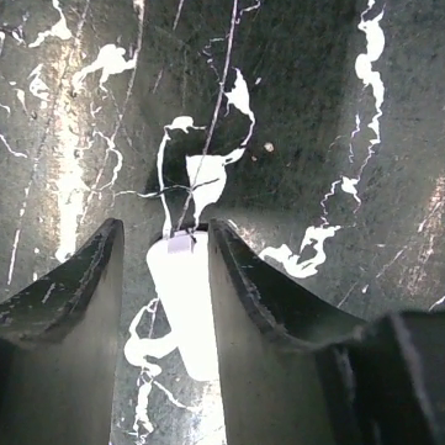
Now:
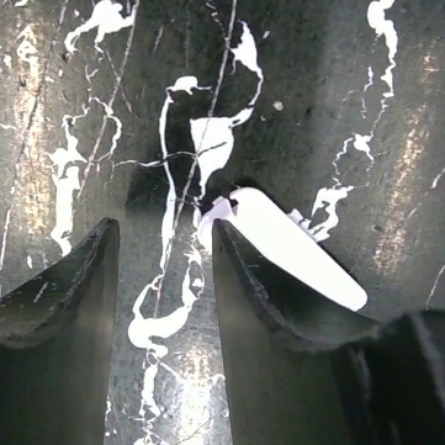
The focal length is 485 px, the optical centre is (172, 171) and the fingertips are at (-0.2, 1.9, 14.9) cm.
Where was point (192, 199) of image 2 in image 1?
[187, 229]
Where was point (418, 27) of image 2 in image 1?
[404, 79]
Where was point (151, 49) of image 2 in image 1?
[150, 90]
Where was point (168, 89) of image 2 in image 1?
[166, 127]
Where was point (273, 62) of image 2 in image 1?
[264, 106]
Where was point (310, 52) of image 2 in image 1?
[299, 98]
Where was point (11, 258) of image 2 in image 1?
[19, 274]
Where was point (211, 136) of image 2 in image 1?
[205, 172]
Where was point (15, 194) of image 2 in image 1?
[24, 215]
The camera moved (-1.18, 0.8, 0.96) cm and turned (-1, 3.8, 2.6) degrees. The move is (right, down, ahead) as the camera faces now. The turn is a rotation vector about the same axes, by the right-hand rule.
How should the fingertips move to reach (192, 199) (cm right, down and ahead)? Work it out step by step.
Match in image 1: (187, 229)
Lens distortion: small
With the camera's turn undone = (187, 229) rotated by (1, -3.8, -2.6) degrees = (157, 220)
Parallax in x = 157 − 192 = -35 px
Pixels from centre = 157 − 172 = -15 px
Depth = (focal length × move right − pixels from centre × move ahead) ÷ parallax = (485 × (-1.18) − (-15) × 0.96) ÷ (-35) = (-572.3 − (-14.4)) ÷ (-35) = -557.9 ÷ (-35) = 15.9 cm
Right of the camera = (x − centre x) × depth ÷ focal length = (192 − 172) × 15.9 ÷ 485 = 0.7 cm
Down from the camera = (y − centre y) × depth ÷ focal length = (199 − 171) × 15.9 ÷ 485 = 0.9 cm
From the fingertips = (right, down, depth) − fingertips = (0.7, 0.9, 15.9) − (-0.2, 1.9, 14.9) = (0.9, -1.0, 1.0) cm
Between the fingers? maybe
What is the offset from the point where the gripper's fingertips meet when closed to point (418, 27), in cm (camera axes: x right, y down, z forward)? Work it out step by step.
Match in image 1: (404, 79)
Lens distortion: small
With the camera's turn undone = (404, 79) rotated by (1, -3.8, -2.6) degrees = (362, 63)
Parallax in x = 362 − 418 = -56 px
Pixels from centre = 362 − 172 = 190 px
Depth = (focal length × move right − pixels from centre × move ahead) ÷ parallax = (485 × (-1.18) − 190 × 0.96) ÷ (-56) = (-572.3 − 182.4) ÷ (-56) = -754.7 ÷ (-56) = 13.5 cm
Right of the camera = (x − centre x) × depth ÷ focal length = (418 − 172) × 13.5 ÷ 485 = 6.8 cm
Down from the camera = (y − centre y) × depth ÷ focal length = (27 − 171) × 13.5 ÷ 485 = -4.0 cm
From the fingertips = (right, down, depth) − fingertips = (6.8, -4.0, 13.5) − (-0.2, 1.9, 14.9) = (7.0, -5.9, -1.4) cm
Between the fingers? no
